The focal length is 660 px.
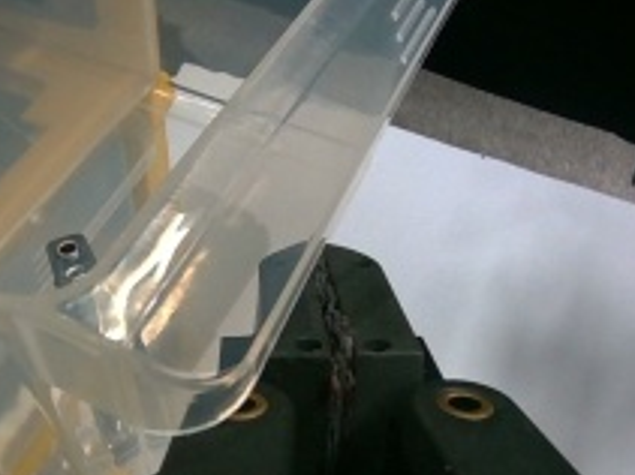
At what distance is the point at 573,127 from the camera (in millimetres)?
1469

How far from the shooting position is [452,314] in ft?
1.36

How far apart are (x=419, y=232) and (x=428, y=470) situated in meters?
0.39

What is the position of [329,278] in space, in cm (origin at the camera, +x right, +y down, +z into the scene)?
(0.2, 0.7, 10.8)

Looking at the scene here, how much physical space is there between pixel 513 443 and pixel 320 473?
25 mm

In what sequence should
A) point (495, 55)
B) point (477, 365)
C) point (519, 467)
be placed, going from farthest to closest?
point (495, 55), point (477, 365), point (519, 467)

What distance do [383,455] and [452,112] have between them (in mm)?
1437

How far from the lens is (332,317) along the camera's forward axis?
0.304 feet

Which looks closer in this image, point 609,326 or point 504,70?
point 609,326

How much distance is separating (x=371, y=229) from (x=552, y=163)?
106.1 cm

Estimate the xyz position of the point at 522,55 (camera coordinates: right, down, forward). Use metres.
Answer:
(0.396, -0.355, 1.349)

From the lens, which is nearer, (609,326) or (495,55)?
(609,326)

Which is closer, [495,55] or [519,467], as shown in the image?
[519,467]

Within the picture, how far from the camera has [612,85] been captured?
51.80 inches

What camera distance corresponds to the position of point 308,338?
8.6 cm

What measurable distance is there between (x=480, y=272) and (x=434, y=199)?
65mm

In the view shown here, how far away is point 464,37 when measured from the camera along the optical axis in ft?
4.49

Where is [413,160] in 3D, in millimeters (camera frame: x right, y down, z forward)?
(69, -56, 493)

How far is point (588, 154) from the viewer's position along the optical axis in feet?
4.69

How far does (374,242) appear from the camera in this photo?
1.450 ft

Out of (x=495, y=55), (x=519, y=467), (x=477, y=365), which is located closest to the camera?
(x=519, y=467)

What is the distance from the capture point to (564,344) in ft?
1.34

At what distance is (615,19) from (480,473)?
1.32 metres
